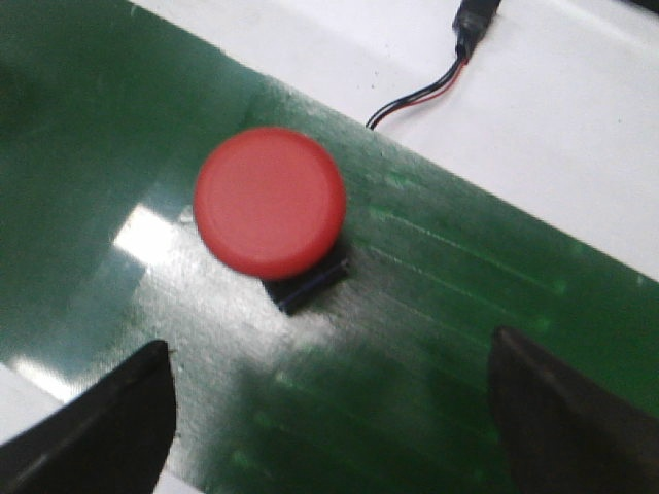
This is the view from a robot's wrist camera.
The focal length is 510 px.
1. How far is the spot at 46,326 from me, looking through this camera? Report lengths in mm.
188 mm
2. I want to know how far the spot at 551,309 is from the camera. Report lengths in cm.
19.2 cm
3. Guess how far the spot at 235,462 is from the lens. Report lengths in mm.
180 mm
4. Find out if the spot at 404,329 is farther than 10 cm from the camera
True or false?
true
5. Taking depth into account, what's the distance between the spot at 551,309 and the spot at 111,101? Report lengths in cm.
19.3 cm
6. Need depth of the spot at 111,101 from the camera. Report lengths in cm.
21.0 cm
